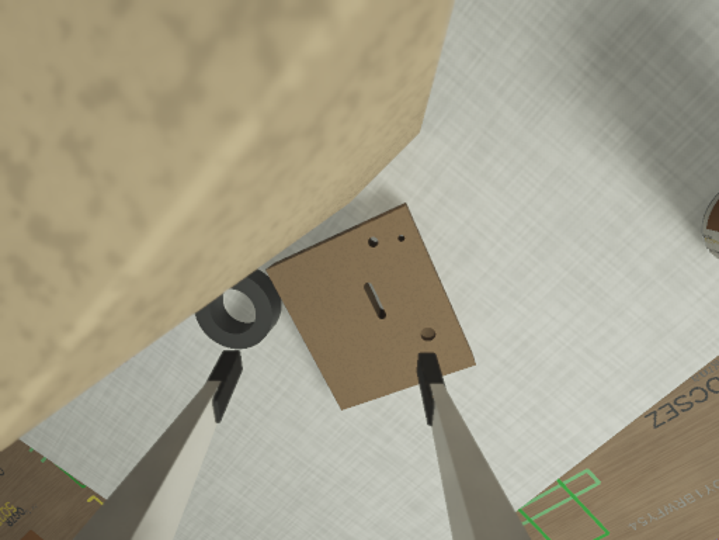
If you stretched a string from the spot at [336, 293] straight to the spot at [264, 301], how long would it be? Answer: 48 mm.
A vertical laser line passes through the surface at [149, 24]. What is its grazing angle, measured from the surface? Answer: 90°.
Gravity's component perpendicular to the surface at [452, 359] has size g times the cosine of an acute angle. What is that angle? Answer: 0°.
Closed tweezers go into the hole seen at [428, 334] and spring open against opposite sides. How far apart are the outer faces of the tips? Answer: 10 mm.
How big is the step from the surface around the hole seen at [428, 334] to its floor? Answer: 5 mm.
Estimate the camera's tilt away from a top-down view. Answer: 18°.
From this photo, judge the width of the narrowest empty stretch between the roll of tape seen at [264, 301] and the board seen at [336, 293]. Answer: 7 mm.
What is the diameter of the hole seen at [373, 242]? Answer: 7 mm.
